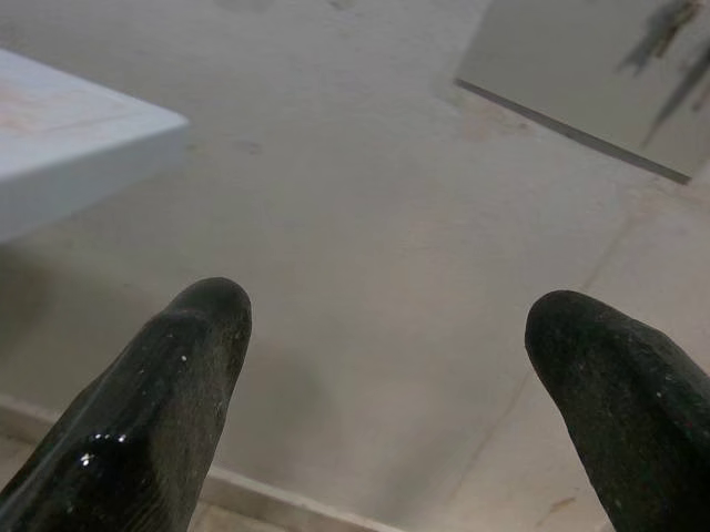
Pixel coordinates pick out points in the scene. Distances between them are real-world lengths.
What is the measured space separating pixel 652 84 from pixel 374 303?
42.0 centimetres

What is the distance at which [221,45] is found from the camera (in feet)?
1.687

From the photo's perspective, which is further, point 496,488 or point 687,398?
point 496,488

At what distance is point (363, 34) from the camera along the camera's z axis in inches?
19.68

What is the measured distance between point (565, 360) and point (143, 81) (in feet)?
1.927

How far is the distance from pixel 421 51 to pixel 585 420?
50.0cm

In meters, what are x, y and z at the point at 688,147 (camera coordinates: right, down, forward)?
(0.384, -0.136, 0.523)

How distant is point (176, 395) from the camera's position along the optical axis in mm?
63

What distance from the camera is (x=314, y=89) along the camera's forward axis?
52.6cm

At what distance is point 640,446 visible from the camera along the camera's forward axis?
0.066m

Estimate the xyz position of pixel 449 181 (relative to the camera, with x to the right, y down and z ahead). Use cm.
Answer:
(11.3, -10.3, 56.0)

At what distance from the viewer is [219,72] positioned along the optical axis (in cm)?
52.6

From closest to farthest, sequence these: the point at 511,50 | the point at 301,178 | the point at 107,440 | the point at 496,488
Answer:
the point at 107,440 → the point at 511,50 → the point at 301,178 → the point at 496,488

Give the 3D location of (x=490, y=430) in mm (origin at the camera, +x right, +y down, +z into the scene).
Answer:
(217, 273, 741)

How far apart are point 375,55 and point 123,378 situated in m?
0.514

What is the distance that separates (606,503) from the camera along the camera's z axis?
2.90 inches

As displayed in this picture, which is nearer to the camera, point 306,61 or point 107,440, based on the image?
point 107,440

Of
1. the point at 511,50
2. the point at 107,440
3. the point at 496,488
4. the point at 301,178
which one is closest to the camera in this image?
the point at 107,440

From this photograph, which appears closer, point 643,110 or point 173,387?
point 173,387

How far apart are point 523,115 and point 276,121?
28.9 centimetres

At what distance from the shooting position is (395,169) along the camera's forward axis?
558 mm

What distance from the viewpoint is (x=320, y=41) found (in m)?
0.505

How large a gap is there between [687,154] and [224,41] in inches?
21.74
